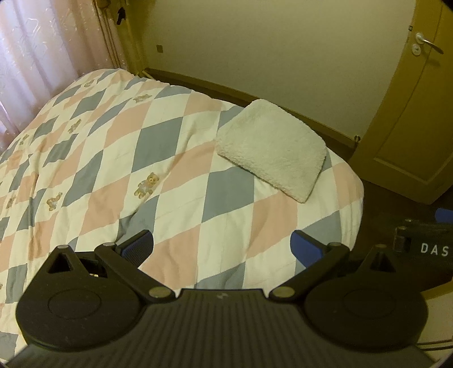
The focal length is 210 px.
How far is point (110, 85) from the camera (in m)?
0.869
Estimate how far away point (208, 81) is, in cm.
176.8
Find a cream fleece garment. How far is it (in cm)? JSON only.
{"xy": [272, 153], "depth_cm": 53.5}
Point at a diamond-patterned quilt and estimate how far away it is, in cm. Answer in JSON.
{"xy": [127, 158], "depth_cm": 59.1}
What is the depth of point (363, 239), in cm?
99.4
